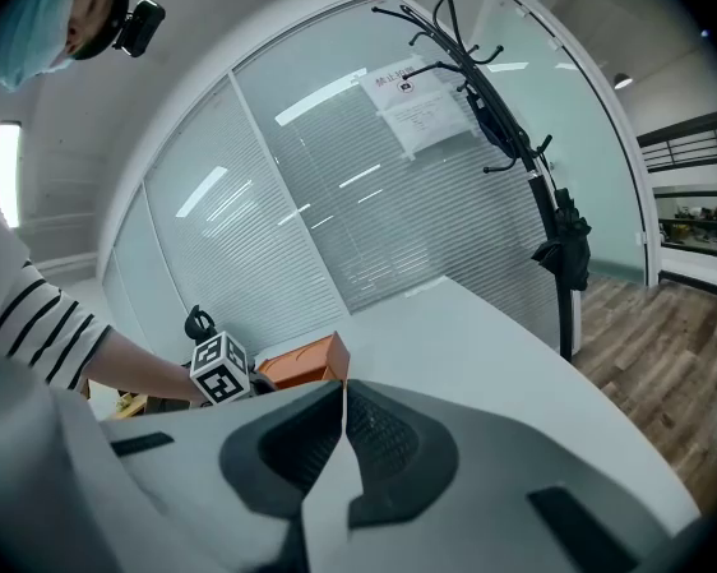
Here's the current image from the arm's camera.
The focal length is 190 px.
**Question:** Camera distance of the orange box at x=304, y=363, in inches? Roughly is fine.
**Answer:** 16

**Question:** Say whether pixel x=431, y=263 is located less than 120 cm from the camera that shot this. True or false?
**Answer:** true

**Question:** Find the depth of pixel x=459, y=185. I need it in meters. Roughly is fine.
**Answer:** 0.70

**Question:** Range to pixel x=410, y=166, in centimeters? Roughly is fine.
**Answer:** 71

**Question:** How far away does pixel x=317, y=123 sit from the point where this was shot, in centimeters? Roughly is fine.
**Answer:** 71

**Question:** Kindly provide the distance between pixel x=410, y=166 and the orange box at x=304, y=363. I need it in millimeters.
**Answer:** 808

